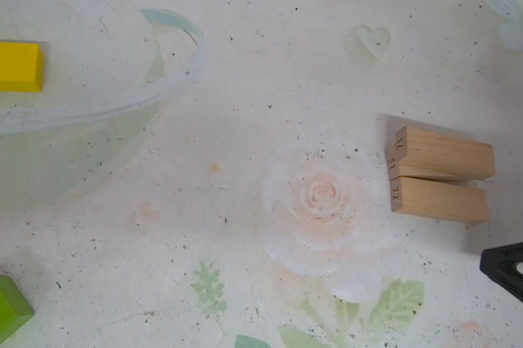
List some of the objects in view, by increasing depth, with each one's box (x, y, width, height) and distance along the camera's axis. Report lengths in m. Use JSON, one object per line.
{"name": "wooden block", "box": [387, 127, 108, 54], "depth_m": 0.274}
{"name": "wooden block", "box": [391, 177, 97, 47], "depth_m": 0.283}

